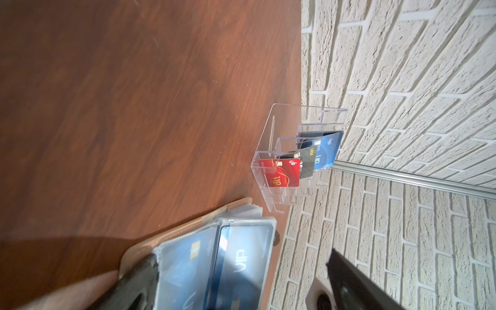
the blue VIP card at (185, 255) from gripper fingertips: 1.8 inches
tool tip to the red VIP card at (285, 178): 7.1 inches
